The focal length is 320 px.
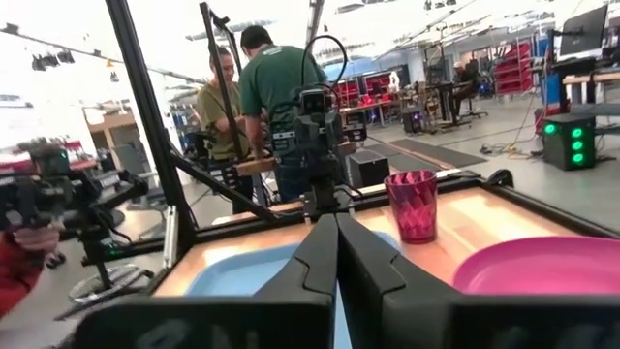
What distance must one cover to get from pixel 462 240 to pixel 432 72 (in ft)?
18.241

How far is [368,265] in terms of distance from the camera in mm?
70

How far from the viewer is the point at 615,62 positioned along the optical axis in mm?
2765

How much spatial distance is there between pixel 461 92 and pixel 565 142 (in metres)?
2.666

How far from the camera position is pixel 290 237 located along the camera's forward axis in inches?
27.48

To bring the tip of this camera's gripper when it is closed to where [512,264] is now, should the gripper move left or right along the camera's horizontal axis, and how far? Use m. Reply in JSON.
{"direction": "right", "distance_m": 0.245}

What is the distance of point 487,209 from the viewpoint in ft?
2.020

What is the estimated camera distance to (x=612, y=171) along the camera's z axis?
2.620 metres

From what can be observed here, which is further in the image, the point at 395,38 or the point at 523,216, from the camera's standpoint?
the point at 395,38

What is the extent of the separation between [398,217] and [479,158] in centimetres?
339.3

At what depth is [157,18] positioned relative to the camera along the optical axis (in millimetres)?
4287

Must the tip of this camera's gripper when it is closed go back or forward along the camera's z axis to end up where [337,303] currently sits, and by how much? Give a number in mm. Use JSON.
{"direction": "forward", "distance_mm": 282}

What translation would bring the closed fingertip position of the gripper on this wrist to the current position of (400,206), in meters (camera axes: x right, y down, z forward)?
(0.149, 0.040, 0.432)

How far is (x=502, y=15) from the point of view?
5028 mm

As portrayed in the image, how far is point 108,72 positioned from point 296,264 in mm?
5325

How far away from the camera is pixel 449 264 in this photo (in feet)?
1.527

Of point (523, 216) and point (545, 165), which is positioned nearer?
point (523, 216)

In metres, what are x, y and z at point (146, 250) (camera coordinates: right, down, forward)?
(-0.407, 0.197, 0.782)

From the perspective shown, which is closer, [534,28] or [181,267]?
[181,267]

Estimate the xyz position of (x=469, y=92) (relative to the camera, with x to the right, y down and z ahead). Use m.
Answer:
(2.728, -1.351, 5.275)

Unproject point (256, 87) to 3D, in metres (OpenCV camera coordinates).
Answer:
(-0.259, -0.418, 1.548)

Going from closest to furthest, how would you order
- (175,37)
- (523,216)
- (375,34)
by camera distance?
1. (523,216)
2. (175,37)
3. (375,34)

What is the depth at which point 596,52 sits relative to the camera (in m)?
2.880

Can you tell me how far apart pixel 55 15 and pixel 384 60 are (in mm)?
4637

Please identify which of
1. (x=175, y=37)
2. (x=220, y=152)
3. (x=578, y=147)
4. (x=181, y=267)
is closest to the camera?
(x=181, y=267)

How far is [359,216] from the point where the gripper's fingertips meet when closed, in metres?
0.634

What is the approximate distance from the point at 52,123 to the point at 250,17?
3079 millimetres
